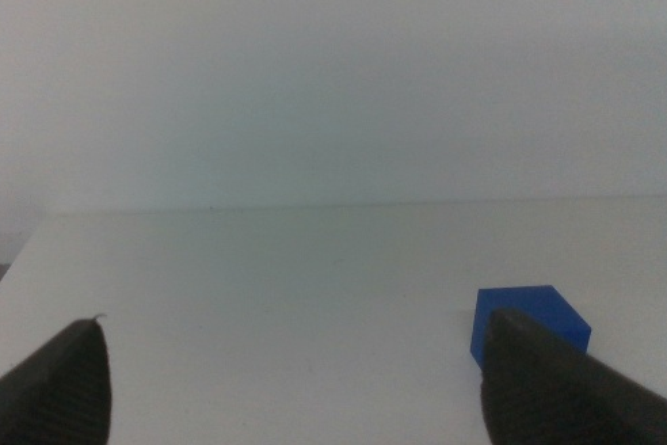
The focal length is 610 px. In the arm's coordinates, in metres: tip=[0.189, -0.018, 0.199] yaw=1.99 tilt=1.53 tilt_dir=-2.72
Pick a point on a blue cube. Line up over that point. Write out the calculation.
Blue cube: at (538, 300)
Spot straight below the gripper: below the picture
Offset right in the picture ≈ 0.165 m
Offset up in the picture ≈ 0.236 m
Picture right, in the arm's axes = (cos(yaw), sin(yaw)) = (cos(1.99), sin(1.99)) = (-0.407, 0.913)
Picture up, in the arm's axes = (-sin(yaw), cos(yaw)) = (-0.913, -0.407)
Move = offset right × picture right + offset up × picture up = 0.165 × (-0.407, 0.913) + 0.236 × (-0.913, -0.407) = (-0.283, 0.055) m
Target = tip + move = (0.189, -0.018) + (-0.283, 0.055) = (-0.094, 0.037) m
Distance to move = √((-0.283)² + 0.055²) = 0.288 m
Lined up before the move (within 0.02 m)? 0.288 ≥ 0.02, so no
